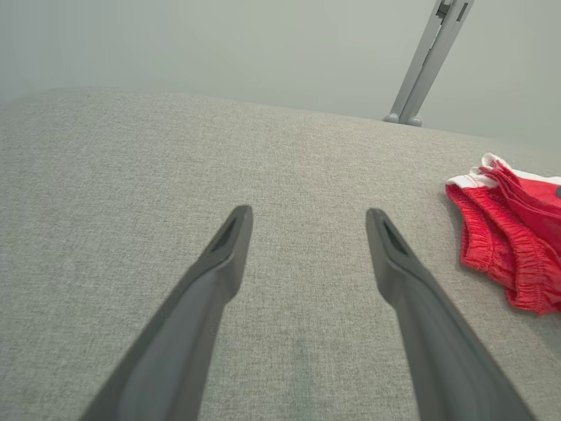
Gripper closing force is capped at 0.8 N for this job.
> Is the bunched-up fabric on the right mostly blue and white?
No, it's mostly red and white.
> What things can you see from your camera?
I can see my two gripper fingers, a grey textured surface, a bunched-up piece of fabric, a metal post and a pale wall.
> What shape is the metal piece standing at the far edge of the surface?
It is a long, straight, narrow bar that leans to the right in view.
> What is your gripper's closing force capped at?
0.8 N
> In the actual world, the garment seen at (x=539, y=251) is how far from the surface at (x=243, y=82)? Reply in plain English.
Roughly 23.3 inches.
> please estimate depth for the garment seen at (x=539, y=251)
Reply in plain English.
Somewhere near 7.5 inches.
